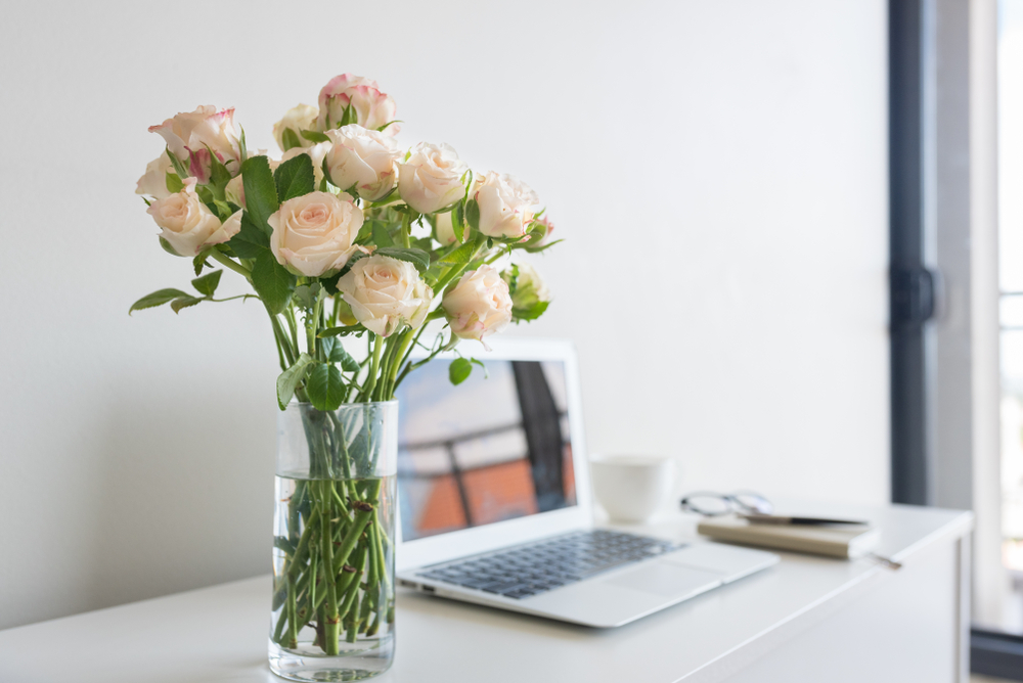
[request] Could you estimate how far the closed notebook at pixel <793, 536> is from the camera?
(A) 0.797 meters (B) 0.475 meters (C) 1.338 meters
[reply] C
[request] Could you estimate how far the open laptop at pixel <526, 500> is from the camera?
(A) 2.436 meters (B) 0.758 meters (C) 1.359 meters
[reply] C
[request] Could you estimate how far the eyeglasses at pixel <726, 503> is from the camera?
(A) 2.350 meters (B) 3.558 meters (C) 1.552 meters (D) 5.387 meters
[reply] C
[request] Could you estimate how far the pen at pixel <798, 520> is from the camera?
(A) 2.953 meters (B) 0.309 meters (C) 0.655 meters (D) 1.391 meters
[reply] D
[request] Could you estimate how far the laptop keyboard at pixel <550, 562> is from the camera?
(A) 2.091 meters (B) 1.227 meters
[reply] B
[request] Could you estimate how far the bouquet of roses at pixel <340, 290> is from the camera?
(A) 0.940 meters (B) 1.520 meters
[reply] A
